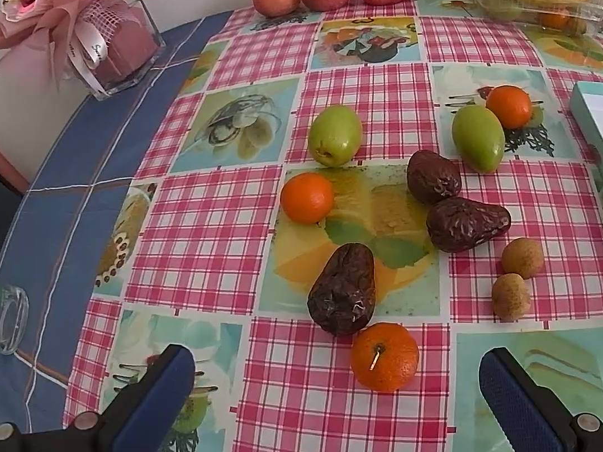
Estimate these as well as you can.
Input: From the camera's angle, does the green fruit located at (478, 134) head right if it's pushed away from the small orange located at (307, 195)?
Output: yes
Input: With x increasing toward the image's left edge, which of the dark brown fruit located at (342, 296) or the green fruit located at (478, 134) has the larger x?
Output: the dark brown fruit
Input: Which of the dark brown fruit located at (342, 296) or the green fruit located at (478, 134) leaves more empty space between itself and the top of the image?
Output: the dark brown fruit
